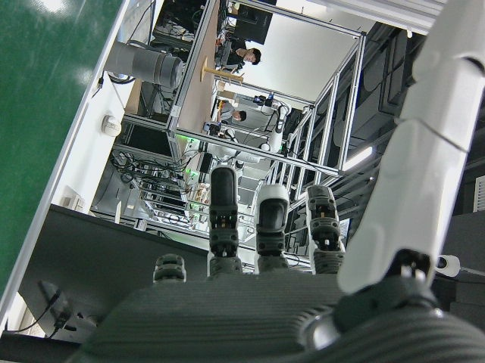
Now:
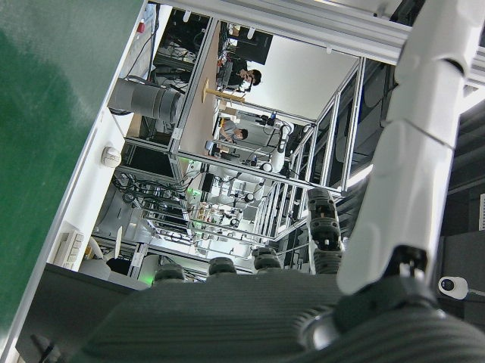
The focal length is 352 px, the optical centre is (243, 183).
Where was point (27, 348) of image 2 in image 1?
[34, 296]
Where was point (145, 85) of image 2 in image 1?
[146, 49]
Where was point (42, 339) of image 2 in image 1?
[48, 286]
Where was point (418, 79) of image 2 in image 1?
moved
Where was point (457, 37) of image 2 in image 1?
moved
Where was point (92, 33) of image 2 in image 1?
out of view
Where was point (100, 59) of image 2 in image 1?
out of view
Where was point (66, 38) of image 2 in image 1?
out of view
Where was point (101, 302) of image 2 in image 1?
[107, 243]
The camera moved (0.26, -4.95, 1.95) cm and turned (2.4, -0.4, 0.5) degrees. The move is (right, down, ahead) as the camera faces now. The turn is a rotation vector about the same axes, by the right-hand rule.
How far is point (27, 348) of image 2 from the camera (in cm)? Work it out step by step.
Same point in image 1: (34, 296)
Lens distortion: small
Without the rotation = (34, 296) rotated by (-2.4, 0.4, -0.5) degrees = (35, 314)
Parallax in y = 314 - 348 = -34 px
Pixels from centre = 314 - 183 = 131 px
Depth = (focal length · move down - pixels from centre · move ahead) / parallax = (352 · (-4.95) - 131 · 1.95) / (-34) = (-1742.4 - 255.45) / (-34) = -1997.85 / (-34) = 58.8 cm
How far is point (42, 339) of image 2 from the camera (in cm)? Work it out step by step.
Same point in image 1: (48, 286)
Lens distortion: small
Without the rotation = (48, 286) rotated by (-2.4, 0.4, -0.5) degrees = (50, 303)
Parallax in y = 303 - 339 = -36 px
Pixels from centre = 303 - 183 = 120 px
Depth = (focal length · move down - pixels from centre · move ahead) / parallax = (352 · (-4.95) - 120 · 1.95) / (-36) = (-1742.4 - 234) / (-36) = -1976.4 / (-36) = 54.9 cm
